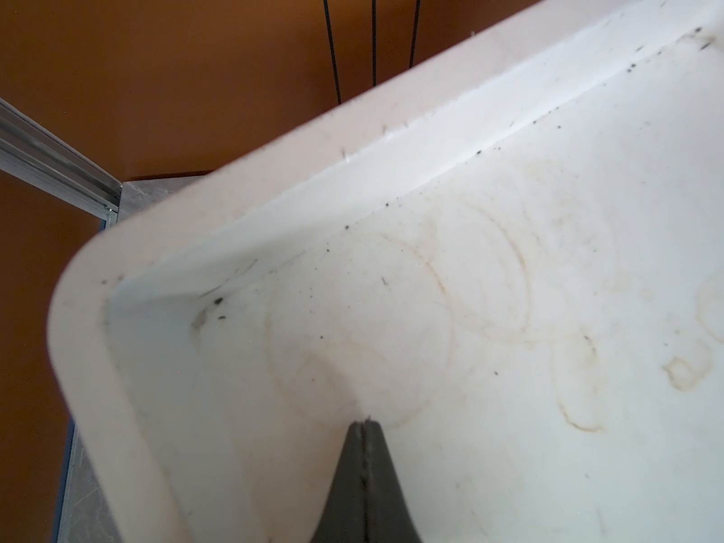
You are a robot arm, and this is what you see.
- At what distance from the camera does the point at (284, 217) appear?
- In camera coordinates, the point at (284, 217) has a depth of 8.8 centimetres.
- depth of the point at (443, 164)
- The distance between the lens and the point at (443, 164) is 10.5 centimetres.
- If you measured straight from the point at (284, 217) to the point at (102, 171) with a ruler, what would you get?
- The Euclidean distance from the point at (284, 217) to the point at (102, 171) measures 46.7 centimetres.
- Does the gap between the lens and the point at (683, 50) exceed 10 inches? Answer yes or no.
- No.
